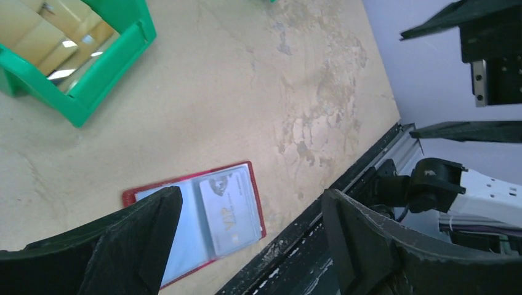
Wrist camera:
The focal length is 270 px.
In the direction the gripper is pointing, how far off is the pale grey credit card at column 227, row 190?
3.7 inches
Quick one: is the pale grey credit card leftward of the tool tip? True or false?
True
